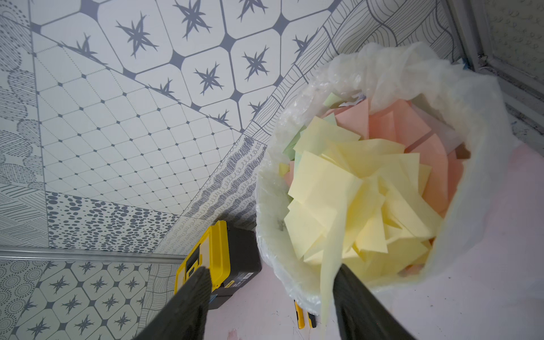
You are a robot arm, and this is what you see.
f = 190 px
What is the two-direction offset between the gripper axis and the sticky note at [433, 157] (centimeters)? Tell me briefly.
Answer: You'd move 12.8cm right and 2.6cm up.
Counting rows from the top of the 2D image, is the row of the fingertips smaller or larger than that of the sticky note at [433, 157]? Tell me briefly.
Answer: The row number is larger for the fingertips.
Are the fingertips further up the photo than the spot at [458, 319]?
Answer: Yes.
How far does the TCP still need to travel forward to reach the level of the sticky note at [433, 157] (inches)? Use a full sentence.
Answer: Projected onto the approach axis, the distance from the fingertips to the sticky note at [433, 157] comes to 3.0in.
